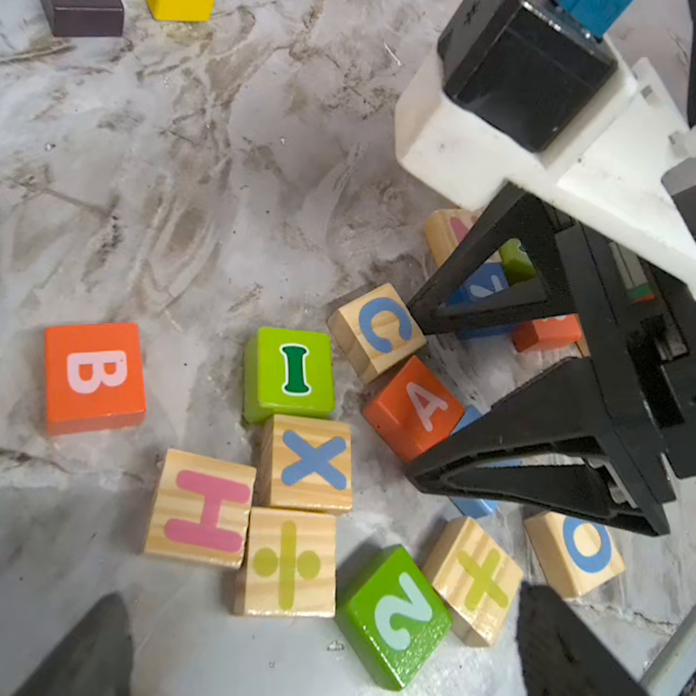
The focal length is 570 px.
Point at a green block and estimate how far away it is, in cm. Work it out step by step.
Location: (389, 611)
Endpoints: (353, 649), (434, 591)
Size in the image = √((434 - 353)² + (649 - 591)²) = 100 px
Real size ≈ 3.2 cm
Distance from the camera = focal length × real size / size in the image = 570 × 3.2 / 100 = 18.2 cm
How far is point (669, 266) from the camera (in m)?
0.148
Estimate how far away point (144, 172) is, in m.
0.239
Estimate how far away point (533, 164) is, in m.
0.139
